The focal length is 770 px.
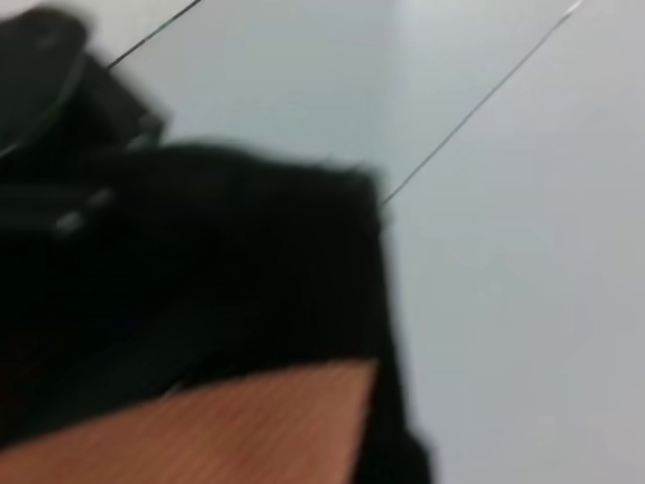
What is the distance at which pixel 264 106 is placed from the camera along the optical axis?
2.708 feet

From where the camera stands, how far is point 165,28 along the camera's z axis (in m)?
0.919

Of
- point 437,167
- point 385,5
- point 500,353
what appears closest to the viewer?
point 500,353

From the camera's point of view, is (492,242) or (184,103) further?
(184,103)

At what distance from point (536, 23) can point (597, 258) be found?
0.317 meters

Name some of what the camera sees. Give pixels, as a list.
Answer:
- handle (177,452)

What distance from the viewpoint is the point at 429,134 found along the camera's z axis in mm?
778

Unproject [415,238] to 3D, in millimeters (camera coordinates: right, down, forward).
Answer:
(86, -4, 706)

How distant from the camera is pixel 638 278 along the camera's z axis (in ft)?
2.159

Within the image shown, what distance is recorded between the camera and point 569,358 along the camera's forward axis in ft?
2.043

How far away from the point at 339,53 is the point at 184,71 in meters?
0.176

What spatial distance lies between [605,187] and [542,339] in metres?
0.176

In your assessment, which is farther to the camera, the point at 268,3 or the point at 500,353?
the point at 268,3

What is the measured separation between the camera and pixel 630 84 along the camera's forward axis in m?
0.787

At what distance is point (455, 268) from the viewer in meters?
0.683

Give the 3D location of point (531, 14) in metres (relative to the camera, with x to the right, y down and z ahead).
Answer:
(0.236, -0.257, 0.865)

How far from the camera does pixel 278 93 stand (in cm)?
83.5

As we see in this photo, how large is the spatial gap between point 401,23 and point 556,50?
176mm
